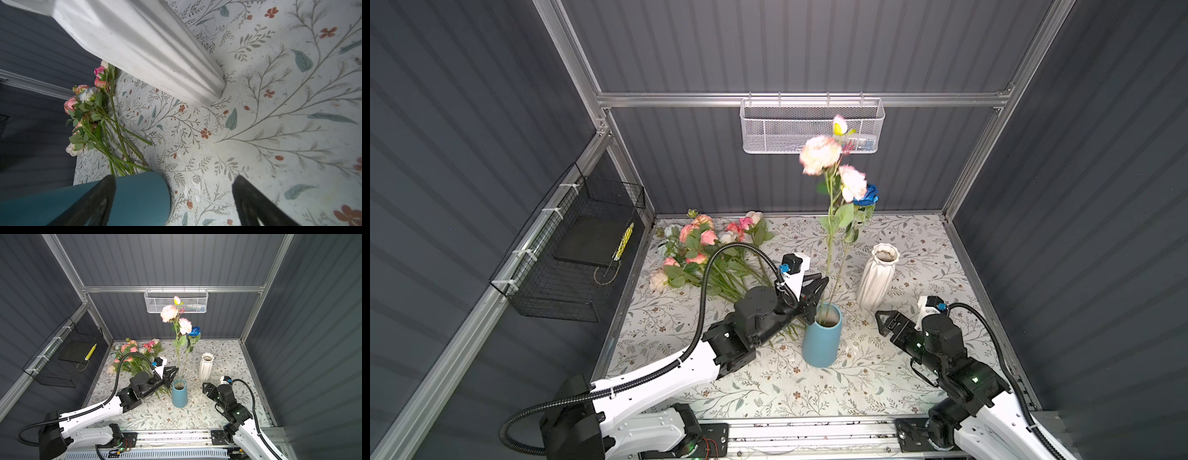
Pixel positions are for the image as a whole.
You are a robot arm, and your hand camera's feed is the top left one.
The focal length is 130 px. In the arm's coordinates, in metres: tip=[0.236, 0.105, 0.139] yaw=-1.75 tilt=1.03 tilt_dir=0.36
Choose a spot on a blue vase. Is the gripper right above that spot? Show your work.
Blue vase: at (137, 195)
Spot straight below the gripper: (231, 171)
Error right in the image ≈ -0.121 m
Error up in the image ≈ -0.032 m
Image right, in the arm's axes = (cos(yaw), sin(yaw)) = (cos(-1.75), sin(-1.75)) = (-0.178, -0.984)
Image up, in the arm's axes = (-sin(yaw), cos(yaw)) = (0.984, -0.178)
Move = error right × image right + error up × image up = -0.121 × (-0.178, -0.984) + (-0.032) × (0.984, -0.178) = (-0.010, 0.125) m
Goal = tip + move = (0.236, 0.105) + (-0.010, 0.125) = (0.226, 0.230) m
Distance to move = √((-0.010)² + 0.125²) = 0.125 m
Lined up (within 0.02 m)? 0.125 ≥ 0.02, so no
